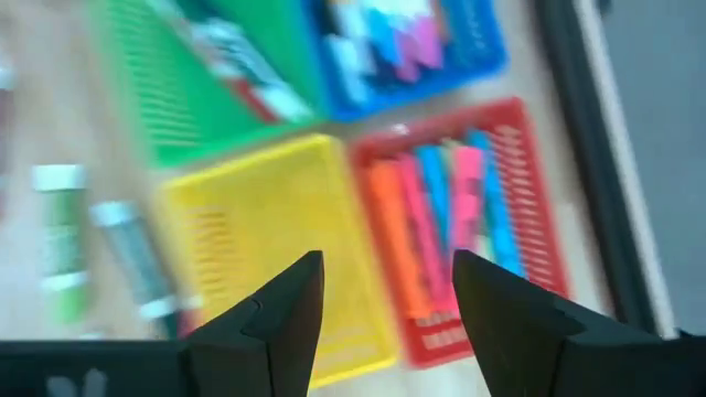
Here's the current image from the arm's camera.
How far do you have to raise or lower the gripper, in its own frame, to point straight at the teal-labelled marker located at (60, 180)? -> The gripper should go 2.1 centimetres down.
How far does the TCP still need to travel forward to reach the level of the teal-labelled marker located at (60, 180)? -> It's 14.9 centimetres.
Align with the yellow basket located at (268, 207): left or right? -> Left, judging by the image.
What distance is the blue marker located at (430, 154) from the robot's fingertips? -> It's 15.8 centimetres.
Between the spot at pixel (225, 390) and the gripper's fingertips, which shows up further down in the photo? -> The spot at pixel (225, 390) is further down in the photo.
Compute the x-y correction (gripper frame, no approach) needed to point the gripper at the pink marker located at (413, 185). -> It's 3.1 centimetres right and 2.4 centimetres down in the gripper's frame.
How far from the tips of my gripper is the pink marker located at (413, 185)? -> Looks like 15.3 centimetres.
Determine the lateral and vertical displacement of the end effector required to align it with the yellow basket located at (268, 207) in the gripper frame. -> You'd move 7.5 centimetres left and 4.5 centimetres down.
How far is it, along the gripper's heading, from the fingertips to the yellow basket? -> Approx. 15.6 centimetres.
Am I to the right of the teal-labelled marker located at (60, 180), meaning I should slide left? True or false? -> true
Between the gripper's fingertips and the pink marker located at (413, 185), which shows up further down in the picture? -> The gripper's fingertips are further down in the picture.
